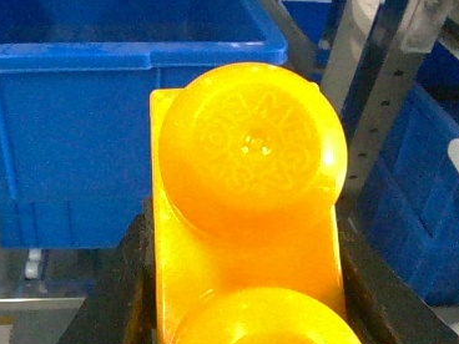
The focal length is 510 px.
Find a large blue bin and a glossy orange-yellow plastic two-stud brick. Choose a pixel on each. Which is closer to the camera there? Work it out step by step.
Large blue bin: at (16, 62), depth ≈ 38.8 cm
Glossy orange-yellow plastic two-stud brick: at (248, 141), depth ≈ 7.0 cm
Depths: 7.0 < 38.8
Closer: glossy orange-yellow plastic two-stud brick
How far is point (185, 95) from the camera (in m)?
0.07
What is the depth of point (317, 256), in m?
0.08
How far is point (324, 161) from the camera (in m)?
0.07
